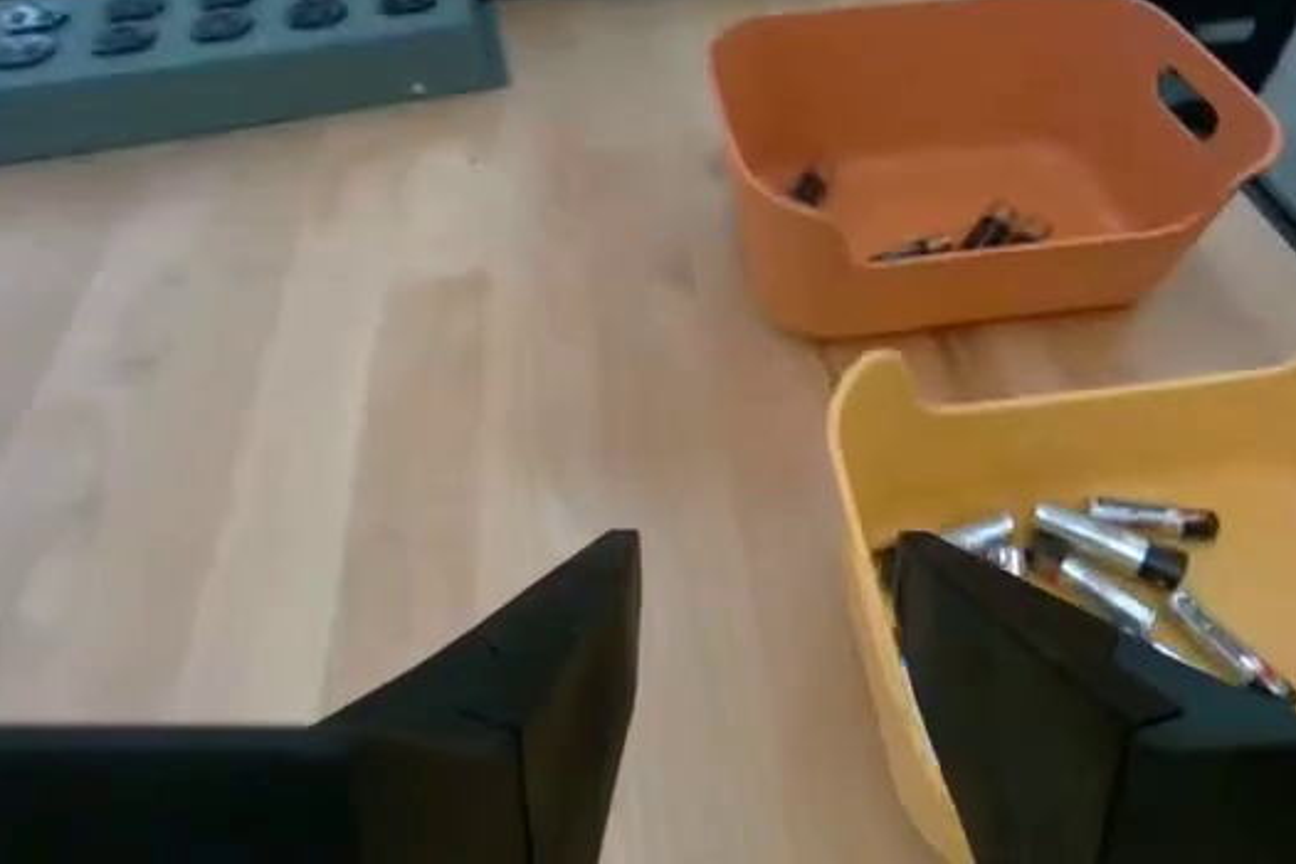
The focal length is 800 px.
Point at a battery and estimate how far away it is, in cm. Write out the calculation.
Position in the image: (1188, 522)
Edge pixels: (1084, 509), (1218, 527)
Apparent size = √((1218 − 1084)² + (527 − 509)²) = 135 px
Physical size ≈ 4.5 cm
Depth = focal length × physical size / apparent size = 800 × 4.5 / 135 = 26.7 cm
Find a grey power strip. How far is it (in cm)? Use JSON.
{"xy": [70, 72], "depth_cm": 42.7}
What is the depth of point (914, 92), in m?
0.38
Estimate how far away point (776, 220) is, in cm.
29.6
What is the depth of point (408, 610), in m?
0.27
